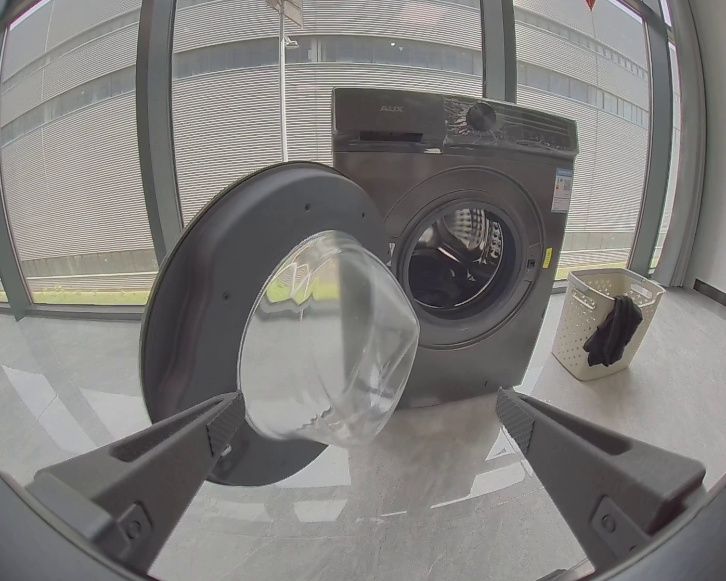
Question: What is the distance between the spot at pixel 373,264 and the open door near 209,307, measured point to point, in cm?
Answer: 22.7 cm

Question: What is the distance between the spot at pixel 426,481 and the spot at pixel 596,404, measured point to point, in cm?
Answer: 64.1 cm

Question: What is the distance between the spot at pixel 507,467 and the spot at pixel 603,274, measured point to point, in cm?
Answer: 84.9 cm

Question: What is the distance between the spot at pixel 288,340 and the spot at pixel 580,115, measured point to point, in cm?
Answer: 170.6 cm

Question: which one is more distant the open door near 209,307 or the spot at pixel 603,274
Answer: the spot at pixel 603,274

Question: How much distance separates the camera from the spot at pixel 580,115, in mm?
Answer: 996 mm

